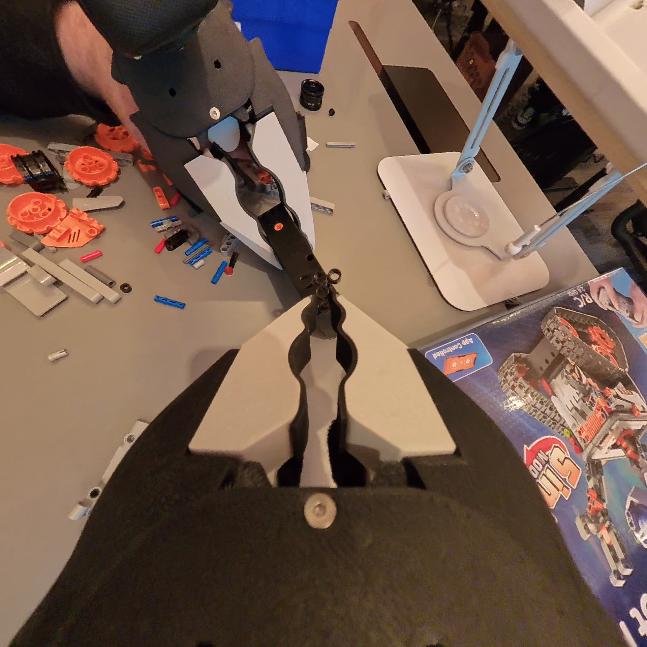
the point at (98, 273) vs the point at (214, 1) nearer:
the point at (214, 1)
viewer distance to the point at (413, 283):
297 millimetres
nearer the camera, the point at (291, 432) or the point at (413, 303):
the point at (291, 432)
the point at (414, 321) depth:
280 millimetres
